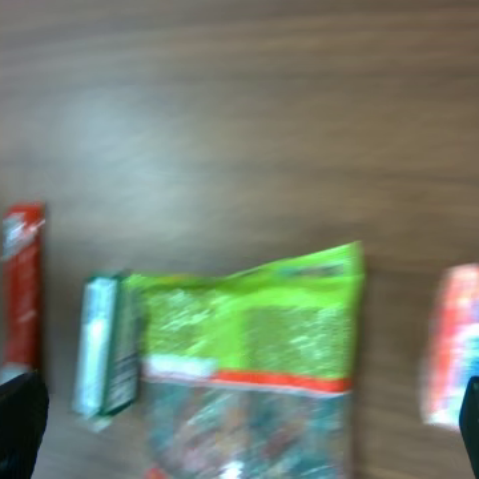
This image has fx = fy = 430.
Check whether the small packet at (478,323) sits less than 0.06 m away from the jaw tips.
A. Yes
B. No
B. No
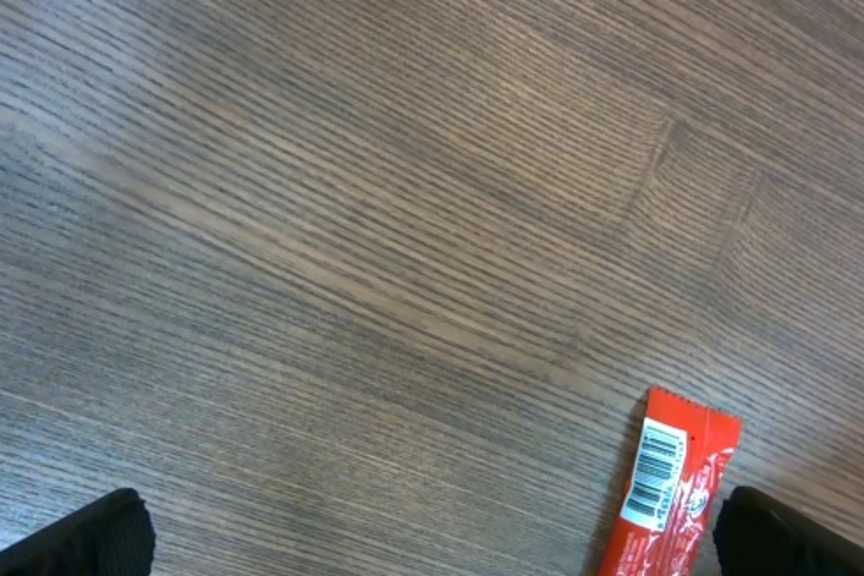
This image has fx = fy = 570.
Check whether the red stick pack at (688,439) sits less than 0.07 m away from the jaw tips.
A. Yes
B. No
B. No
